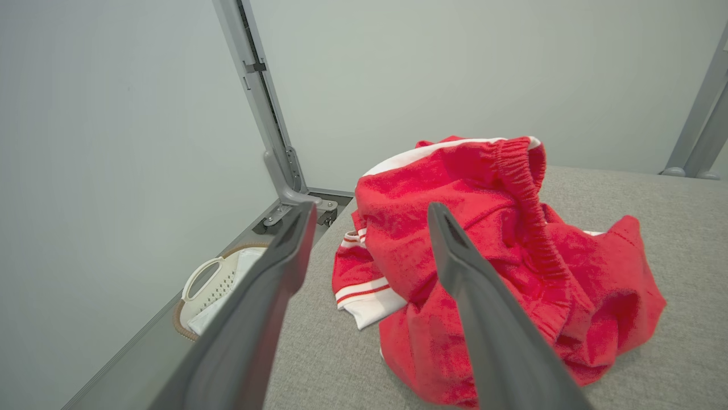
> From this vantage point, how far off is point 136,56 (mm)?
491
